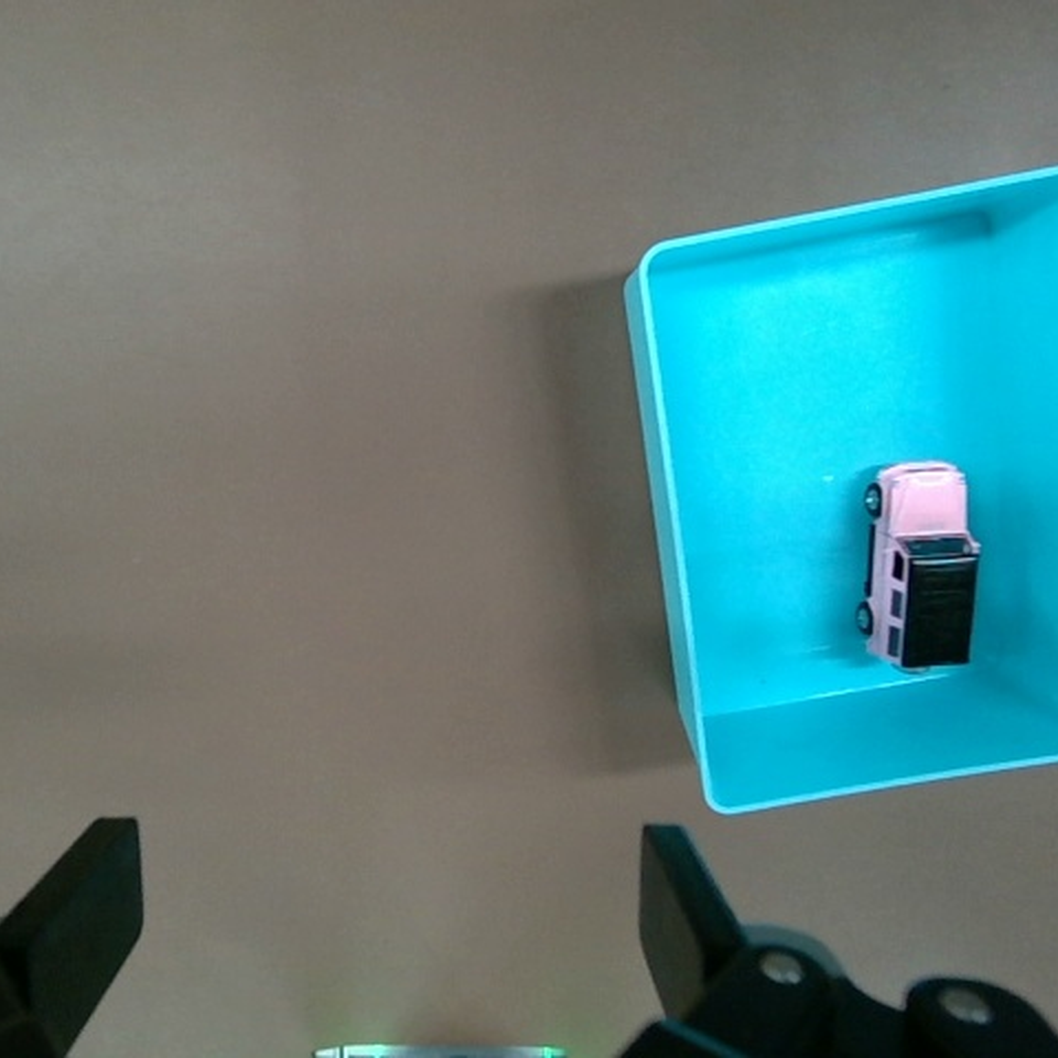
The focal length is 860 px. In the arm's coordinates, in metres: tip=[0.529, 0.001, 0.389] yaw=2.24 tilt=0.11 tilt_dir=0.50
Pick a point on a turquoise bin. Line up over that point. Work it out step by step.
Turquoise bin: at (814, 351)
Where the gripper would land: (441, 502)
Gap right in the picture ~ 0.218 m
Gap up in the picture ~ 0.087 m
Picture right, in the arm's axes = (cos(yaw), sin(yaw)) = (cos(2.24), sin(2.24)) = (-0.620, 0.784)
Picture up, in the arm's axes = (-sin(yaw), cos(yaw)) = (-0.784, -0.620)
Move = gap right * picture right + gap up * picture up = 0.218 * (-0.620, 0.784) + 0.087 * (-0.784, -0.620) = (-0.203, 0.117) m
Goal = tip + move = (0.529, 0.001) + (-0.203, 0.117) = (0.326, 0.118) m
Distance to move = sqrt((-0.203)**2 + 0.117**2) = 0.234 m
Lined up before the move (within 0.02 m)? 0.234 >= 0.02, so no
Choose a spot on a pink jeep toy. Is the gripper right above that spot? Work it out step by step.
Pink jeep toy: at (922, 574)
Where the gripper would land: (441, 502)
Gap right in the picture ~ 0.266 m
Gap up in the picture ~ -0.032 m
Picture right, in the arm's axes = (cos(yaw), sin(yaw)) = (cos(2.24), sin(2.24)) = (-0.620, 0.784)
Picture up, in the arm's axes = (-sin(yaw), cos(yaw)) = (-0.784, -0.620)
Move = gap right * picture right + gap up * picture up = 0.266 * (-0.620, 0.784) + (-0.032) * (-0.784, -0.620) = (-0.140, 0.228) m
Goal = tip + move = (0.529, 0.001) + (-0.140, 0.228) = (0.389, 0.229) m
Distance to move = sqrt((-0.140)**2 + 0.228**2) = 0.268 m
Lined up (within 0.02 m)? 0.268 >= 0.02, so no
